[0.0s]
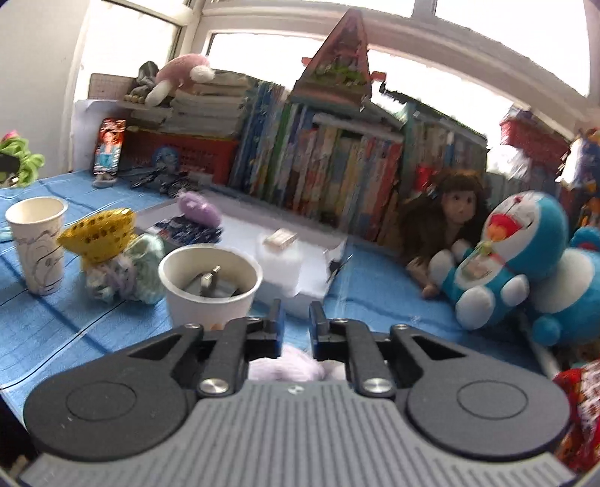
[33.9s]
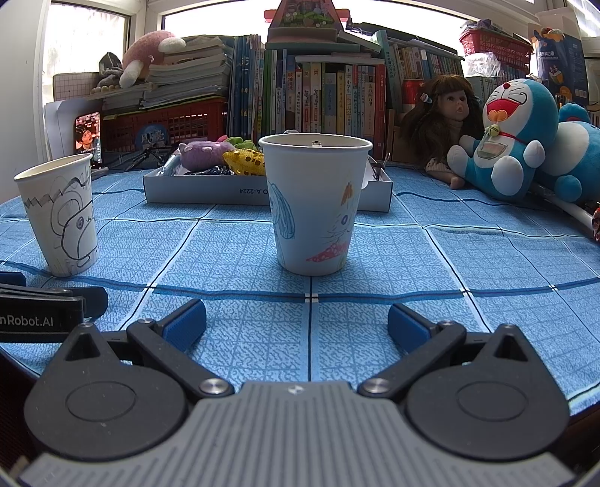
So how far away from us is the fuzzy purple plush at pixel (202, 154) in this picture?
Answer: It's 33.2 cm away.
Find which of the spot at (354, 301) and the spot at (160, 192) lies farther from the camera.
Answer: I'd go with the spot at (160, 192).
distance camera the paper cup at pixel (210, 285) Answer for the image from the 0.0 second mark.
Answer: Depth: 19.4 cm.
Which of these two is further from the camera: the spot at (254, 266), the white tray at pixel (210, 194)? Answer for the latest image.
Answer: The white tray at pixel (210, 194) is further.
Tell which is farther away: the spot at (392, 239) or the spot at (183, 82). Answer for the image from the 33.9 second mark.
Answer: The spot at (183, 82), I'd say.
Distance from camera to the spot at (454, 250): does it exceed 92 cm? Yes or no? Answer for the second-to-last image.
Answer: No
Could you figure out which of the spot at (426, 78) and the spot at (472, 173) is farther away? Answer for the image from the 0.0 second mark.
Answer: The spot at (426, 78) is the more distant one.
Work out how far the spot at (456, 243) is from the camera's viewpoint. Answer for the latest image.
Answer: It's roughly 23.6 cm from the lens.
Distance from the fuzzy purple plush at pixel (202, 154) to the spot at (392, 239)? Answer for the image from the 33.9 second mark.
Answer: Close to 25.0 cm.
